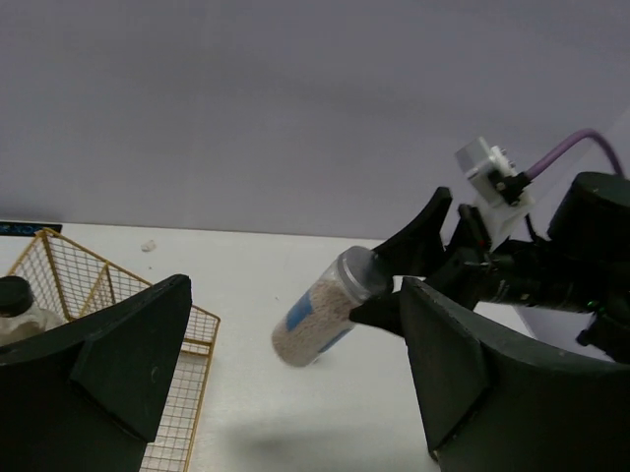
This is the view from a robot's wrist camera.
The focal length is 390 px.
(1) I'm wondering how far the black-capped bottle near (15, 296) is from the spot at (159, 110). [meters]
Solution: 0.36 m
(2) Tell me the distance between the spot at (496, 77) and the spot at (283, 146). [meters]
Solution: 0.38 m
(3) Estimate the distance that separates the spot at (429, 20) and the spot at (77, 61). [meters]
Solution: 0.50 m
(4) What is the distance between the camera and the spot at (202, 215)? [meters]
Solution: 0.78 m
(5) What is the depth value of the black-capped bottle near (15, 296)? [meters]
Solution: 0.33 m
